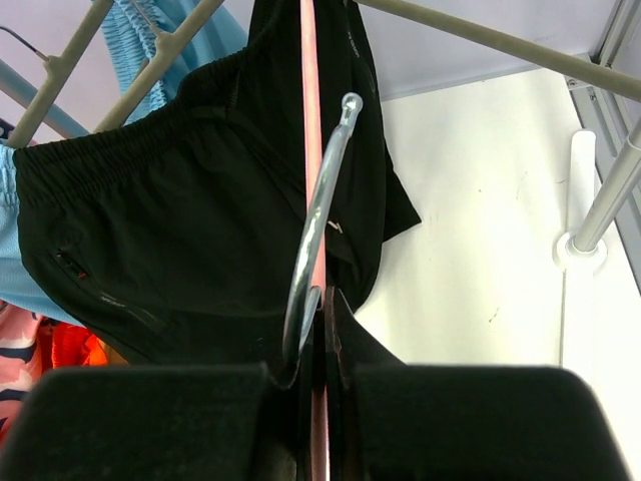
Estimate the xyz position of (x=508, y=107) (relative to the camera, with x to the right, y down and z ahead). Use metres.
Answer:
(0.302, -0.225, 0.638)

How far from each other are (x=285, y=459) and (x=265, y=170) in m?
0.319

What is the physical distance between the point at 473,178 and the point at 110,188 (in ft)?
1.686

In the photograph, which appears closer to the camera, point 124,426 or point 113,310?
point 124,426

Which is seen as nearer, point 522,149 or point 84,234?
point 84,234

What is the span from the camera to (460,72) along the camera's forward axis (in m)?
0.681

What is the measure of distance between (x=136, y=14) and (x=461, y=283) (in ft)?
1.586

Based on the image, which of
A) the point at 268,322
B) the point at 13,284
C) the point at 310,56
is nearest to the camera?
the point at 310,56

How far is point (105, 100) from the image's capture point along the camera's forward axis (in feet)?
2.407

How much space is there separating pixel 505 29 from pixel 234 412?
73.7 centimetres

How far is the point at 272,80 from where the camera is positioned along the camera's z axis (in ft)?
1.023

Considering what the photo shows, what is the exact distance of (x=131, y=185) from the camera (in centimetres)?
27.3

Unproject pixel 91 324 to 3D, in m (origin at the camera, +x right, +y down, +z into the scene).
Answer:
(-0.191, 0.065, 0.318)

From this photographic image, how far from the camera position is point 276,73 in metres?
0.311

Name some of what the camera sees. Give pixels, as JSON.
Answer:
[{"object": "pink hanger", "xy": [311, 120]}]

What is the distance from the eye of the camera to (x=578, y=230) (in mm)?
505

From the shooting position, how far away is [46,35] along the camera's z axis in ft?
1.989

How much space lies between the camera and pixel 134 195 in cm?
27.6
